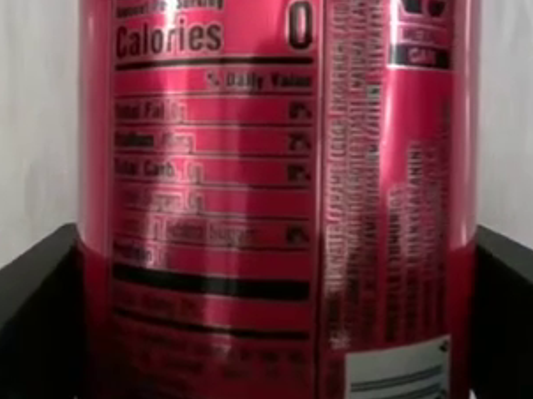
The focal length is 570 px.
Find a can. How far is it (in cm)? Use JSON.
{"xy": [286, 163], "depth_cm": 7.1}
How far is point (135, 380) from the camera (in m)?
0.08
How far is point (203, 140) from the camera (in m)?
0.07
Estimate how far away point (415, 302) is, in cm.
7.5
